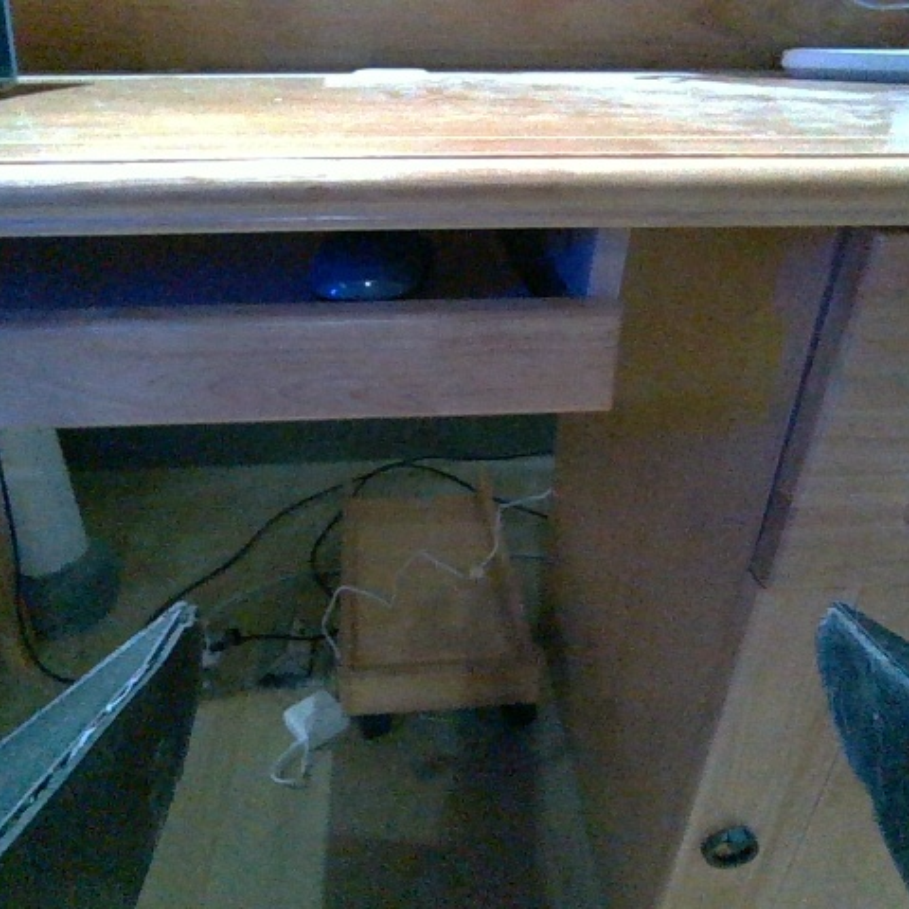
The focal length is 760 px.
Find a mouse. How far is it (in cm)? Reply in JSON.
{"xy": [362, 281], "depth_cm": 31.9}
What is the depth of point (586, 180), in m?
0.289
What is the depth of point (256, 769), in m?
1.073
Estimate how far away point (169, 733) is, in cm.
8.9
